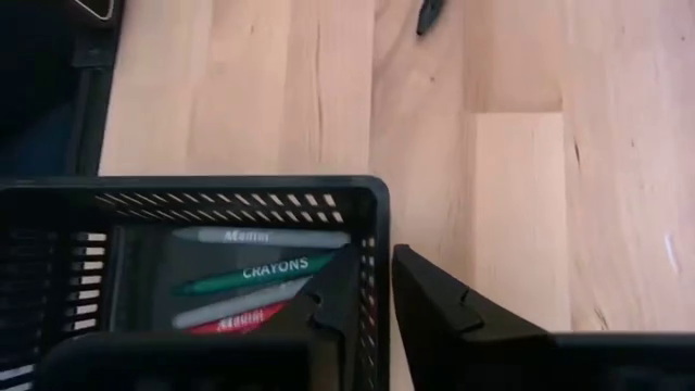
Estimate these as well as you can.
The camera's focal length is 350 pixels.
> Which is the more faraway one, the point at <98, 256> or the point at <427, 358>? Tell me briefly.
It's the point at <98, 256>.
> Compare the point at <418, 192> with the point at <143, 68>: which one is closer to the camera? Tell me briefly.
The point at <418, 192> is nearer the lens.
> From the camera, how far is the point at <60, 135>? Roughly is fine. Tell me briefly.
It's 198 millimetres away.
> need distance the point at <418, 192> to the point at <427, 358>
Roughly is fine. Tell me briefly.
Roughly 104 millimetres.
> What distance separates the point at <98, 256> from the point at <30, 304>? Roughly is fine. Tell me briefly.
Roughly 31 millimetres.
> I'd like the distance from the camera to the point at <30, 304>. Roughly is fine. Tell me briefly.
Looks like 153 millimetres.
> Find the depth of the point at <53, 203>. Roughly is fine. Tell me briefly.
Depth: 143 millimetres.
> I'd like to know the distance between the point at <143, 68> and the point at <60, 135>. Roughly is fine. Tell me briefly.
About 60 millimetres apart.
